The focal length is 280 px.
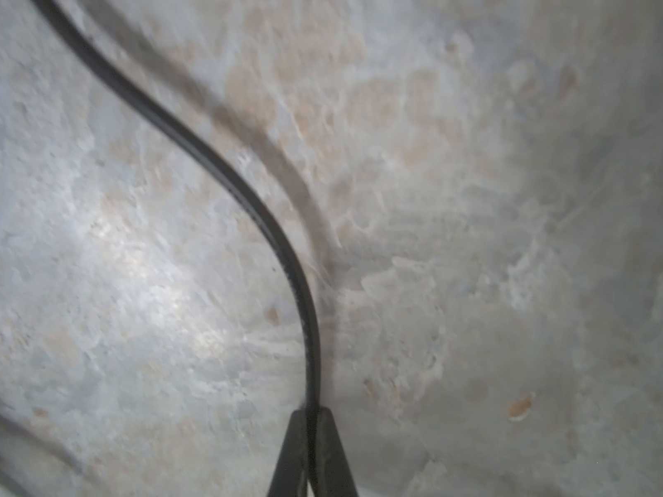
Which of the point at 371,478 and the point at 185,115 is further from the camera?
the point at 371,478

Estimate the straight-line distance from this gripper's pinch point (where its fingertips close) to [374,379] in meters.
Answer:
0.026

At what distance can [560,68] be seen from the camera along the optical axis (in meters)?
0.080

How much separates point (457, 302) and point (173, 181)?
0.306 ft

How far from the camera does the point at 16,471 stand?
0.094m

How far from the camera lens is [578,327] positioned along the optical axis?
3.71 inches

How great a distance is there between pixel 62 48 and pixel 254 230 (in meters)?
0.067

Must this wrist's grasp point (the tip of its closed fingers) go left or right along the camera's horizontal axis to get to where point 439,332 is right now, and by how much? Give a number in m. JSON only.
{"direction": "right", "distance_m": 0.042}

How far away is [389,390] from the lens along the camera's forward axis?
3.74 inches

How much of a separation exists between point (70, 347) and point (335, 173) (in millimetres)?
104

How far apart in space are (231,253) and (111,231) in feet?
0.122

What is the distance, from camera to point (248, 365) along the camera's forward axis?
3.58 inches

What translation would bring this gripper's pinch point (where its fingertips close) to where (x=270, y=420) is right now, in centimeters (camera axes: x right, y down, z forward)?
(-1.5, 0.2, 0.3)

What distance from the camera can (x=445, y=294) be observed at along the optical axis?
90 mm

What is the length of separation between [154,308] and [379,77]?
0.305ft

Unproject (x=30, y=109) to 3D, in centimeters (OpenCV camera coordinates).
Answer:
(-8.5, -3.7, 7.4)

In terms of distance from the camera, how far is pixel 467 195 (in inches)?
3.34

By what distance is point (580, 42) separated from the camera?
7.9 centimetres

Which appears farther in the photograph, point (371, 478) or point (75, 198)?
point (371, 478)

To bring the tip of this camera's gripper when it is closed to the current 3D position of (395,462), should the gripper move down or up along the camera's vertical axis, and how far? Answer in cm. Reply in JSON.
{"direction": "down", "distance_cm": 1.8}

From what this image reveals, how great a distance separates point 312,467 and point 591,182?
0.364ft

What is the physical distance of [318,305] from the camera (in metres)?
0.088

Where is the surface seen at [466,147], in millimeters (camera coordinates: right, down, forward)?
(37, -26, 82)

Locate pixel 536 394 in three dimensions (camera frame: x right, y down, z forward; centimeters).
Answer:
(6.9, 4.6, 9.8)
